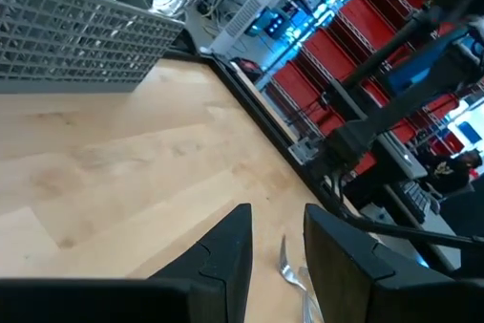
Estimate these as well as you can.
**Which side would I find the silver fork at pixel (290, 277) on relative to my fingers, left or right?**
right

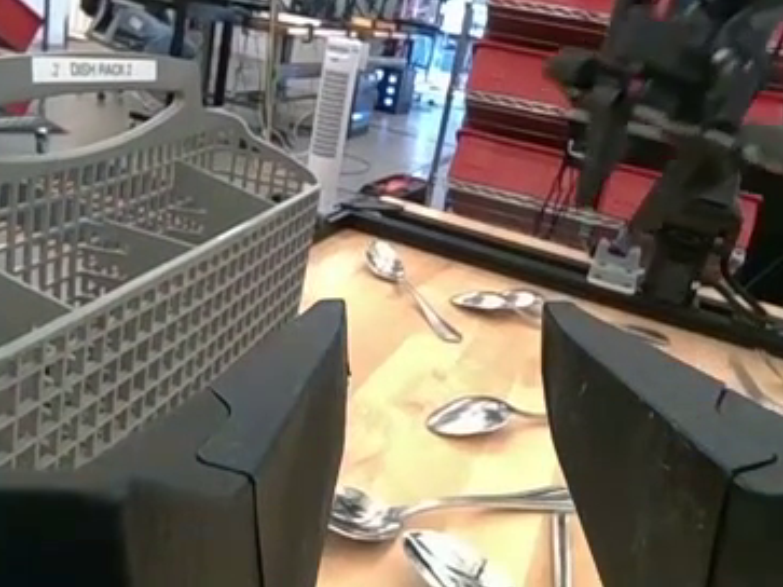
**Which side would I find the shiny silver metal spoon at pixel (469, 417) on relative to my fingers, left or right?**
right

